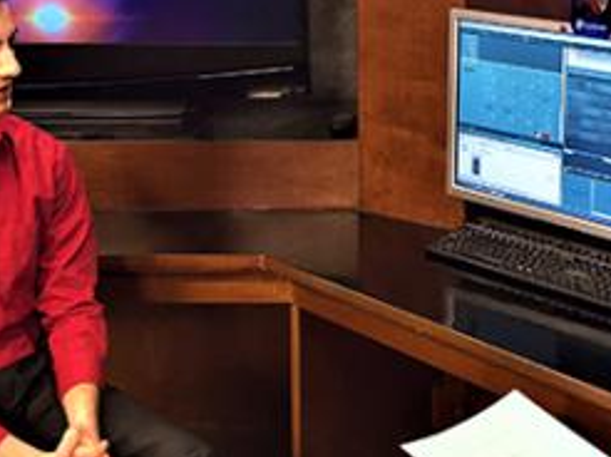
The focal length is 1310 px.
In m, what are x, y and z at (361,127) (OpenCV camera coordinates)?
(0.12, -0.21, 2.69)

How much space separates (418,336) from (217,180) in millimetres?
847

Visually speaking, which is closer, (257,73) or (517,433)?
(517,433)

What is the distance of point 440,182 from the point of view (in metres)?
2.59

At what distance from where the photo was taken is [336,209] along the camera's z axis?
2.75 metres

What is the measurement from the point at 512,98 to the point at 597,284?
0.41 meters

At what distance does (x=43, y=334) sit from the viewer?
7.39 ft

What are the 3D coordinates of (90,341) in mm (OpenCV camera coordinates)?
(-350, 182, 2191)

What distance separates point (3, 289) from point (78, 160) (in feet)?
2.47

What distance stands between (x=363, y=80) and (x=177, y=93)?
459 mm

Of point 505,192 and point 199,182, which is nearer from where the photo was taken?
point 505,192

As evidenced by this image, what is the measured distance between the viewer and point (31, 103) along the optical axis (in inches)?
116

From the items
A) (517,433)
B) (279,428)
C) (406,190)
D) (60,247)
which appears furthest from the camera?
(279,428)

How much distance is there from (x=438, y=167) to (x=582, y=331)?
2.15 feet

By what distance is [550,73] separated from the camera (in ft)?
7.39

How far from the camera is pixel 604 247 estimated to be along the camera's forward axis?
2.29m

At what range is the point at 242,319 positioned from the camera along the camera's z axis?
320 cm

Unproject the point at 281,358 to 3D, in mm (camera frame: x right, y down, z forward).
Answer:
(-55, 311, 3194)

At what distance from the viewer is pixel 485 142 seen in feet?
7.90

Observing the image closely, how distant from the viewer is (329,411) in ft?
8.42

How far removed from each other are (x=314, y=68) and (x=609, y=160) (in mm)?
1122

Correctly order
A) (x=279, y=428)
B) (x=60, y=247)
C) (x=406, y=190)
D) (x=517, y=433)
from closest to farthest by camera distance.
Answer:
(x=517, y=433), (x=60, y=247), (x=406, y=190), (x=279, y=428)

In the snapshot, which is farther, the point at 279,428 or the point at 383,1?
the point at 279,428
